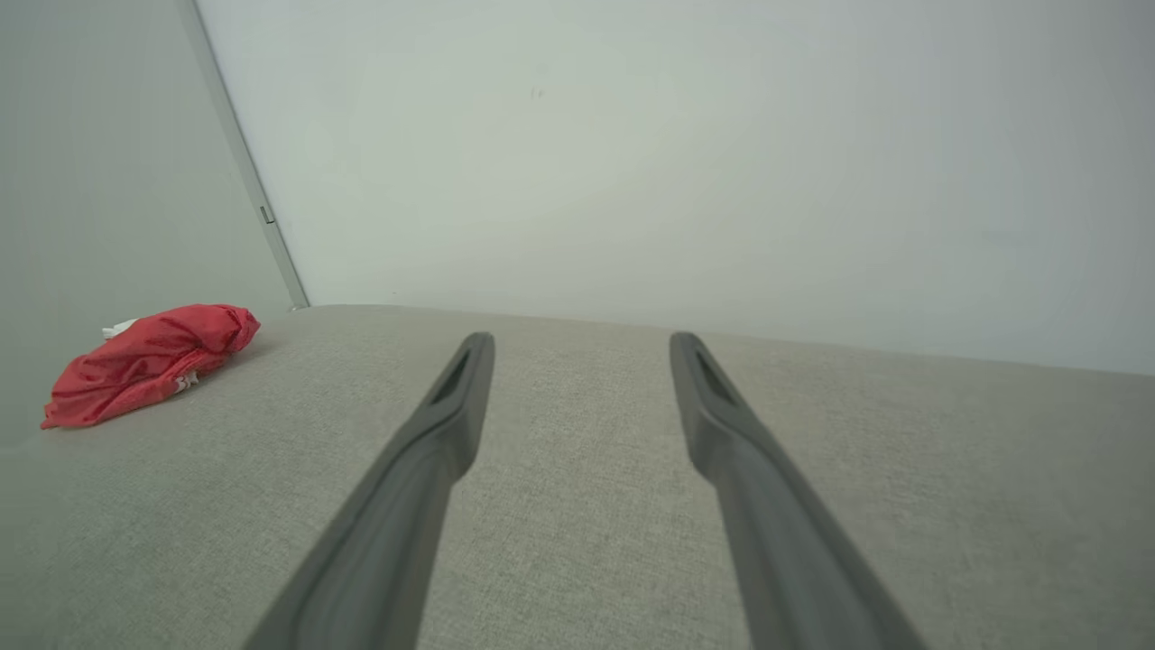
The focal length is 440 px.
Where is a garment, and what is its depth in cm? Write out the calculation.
Location: (145, 361)
Endpoints: (125, 328), (163, 400)
Span in the image = √((163 - 125)² + (400 - 328)²) = 81 px
Real span ≈ 7.9 cm
Depth = focal length · real span / span in the image = 440 · 7.9 / 81 = 42.9 cm
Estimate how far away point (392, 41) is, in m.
0.64
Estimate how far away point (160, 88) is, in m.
0.71
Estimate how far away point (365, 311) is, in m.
0.60
